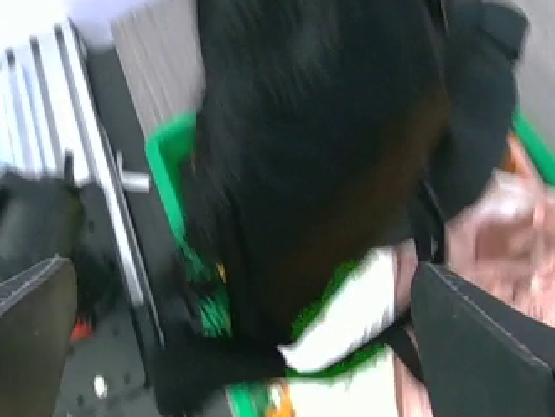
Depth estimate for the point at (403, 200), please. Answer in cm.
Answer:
roughly 16.8 cm
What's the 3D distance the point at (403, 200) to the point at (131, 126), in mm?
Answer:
roughly 480 mm
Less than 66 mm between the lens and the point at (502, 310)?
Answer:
no
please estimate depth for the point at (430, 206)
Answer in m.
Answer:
roughly 0.187 m
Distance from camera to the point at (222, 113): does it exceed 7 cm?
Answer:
yes
